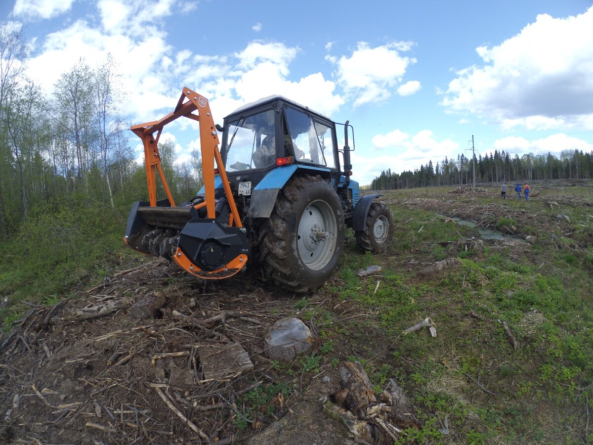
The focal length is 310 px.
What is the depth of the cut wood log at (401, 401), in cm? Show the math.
Edge pixels: (390, 378), (410, 427)
True span ≈ 39.2 cm
Span in the image = √((410 − 390)² + (427 − 378)²) = 53 px
Depth = focal length × true span / span in the image = 310 × 39.2 / 53 = 229.3 cm
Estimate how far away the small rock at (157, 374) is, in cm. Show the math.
Edge pixels: (147, 373), (165, 373)
True span ≈ 14.7 cm
Span in the image = 165 − 147 = 18 px
Depth = focal length × true span / span in the image = 310 × 14.7 / 18 = 253.2 cm
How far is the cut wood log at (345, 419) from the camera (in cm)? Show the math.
Edge pixels: (323, 407), (372, 437)
True span ≈ 38.6 cm
Span in the image = √((372 − 323)² + (437 − 407)²) = 57 px
Depth = focal length × true span / span in the image = 310 × 38.6 / 57 = 209.9 cm
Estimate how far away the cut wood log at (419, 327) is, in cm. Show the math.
Edge pixels: (402, 332), (436, 335)
True span ≈ 37.5 cm
Span in the image = √((436 − 402)² + (335 − 332)²) = 34 px
Depth = focal length × true span / span in the image = 310 × 37.5 / 34 = 341.9 cm
